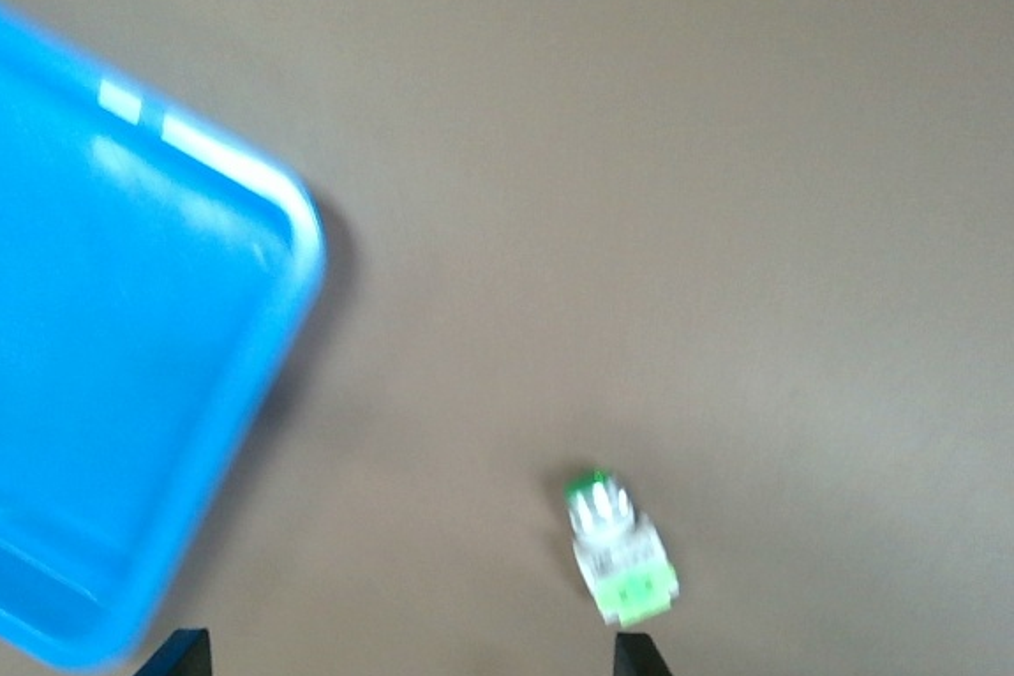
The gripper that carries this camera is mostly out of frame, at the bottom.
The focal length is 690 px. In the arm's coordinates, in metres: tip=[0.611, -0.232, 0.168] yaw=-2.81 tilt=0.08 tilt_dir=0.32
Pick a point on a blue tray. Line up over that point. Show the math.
Blue tray: pixel (103, 267)
Going straight down, the gripper lands at: (461, 510)
Gap right in the image ~ -0.172 m
Gap up in the image ~ 0.121 m
Image right, in the arm's axes = (cos(yaw), sin(yaw)) = (cos(-2.81), sin(-2.81)) = (-0.946, -0.326)
Image up, in the arm's axes = (-sin(yaw), cos(yaw)) = (0.326, -0.946)
Move = gap right * image right + gap up * image up = -0.172 * (-0.946, -0.326) + 0.121 * (0.326, -0.946) = (0.202, -0.058) m
Goal = tip + move = (0.611, -0.232) + (0.202, -0.058) = (0.813, -0.290) m
Length of the move = sqrt(0.202**2 + (-0.058)**2) = 0.210 m
Lined up before moving (within 0.02 m)? 0.210 >= 0.02, so no
